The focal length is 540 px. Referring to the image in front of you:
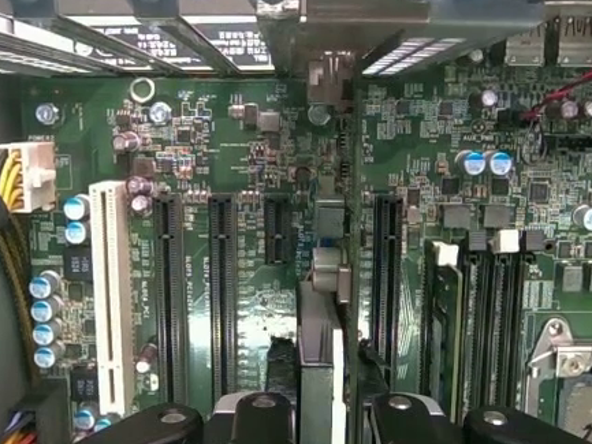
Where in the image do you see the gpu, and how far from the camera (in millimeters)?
(321, 379), 131 millimeters

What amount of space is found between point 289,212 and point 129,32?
10.3 centimetres

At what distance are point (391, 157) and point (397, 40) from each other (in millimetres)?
101

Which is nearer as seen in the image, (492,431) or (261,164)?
(492,431)

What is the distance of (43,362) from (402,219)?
14.7 centimetres

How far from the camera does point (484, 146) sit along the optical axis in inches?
7.86

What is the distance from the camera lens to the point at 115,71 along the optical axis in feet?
0.601

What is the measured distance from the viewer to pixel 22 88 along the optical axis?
7.69 inches

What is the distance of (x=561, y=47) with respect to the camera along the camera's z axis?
17.8 centimetres

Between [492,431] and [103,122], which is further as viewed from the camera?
[103,122]

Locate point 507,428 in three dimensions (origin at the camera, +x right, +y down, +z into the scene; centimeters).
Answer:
(3.9, 3.8, 10.1)

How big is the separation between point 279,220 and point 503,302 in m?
0.092

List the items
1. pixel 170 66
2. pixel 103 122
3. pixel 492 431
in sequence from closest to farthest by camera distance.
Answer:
pixel 492 431
pixel 170 66
pixel 103 122

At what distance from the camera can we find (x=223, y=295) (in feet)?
0.686

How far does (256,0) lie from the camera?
8.7 cm

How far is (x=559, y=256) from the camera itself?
20.6cm

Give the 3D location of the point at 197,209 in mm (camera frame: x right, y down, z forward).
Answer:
(-37, -5, 204)

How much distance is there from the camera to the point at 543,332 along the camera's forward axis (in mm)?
212

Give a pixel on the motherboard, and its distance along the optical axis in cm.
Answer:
(268, 174), 20.2 cm
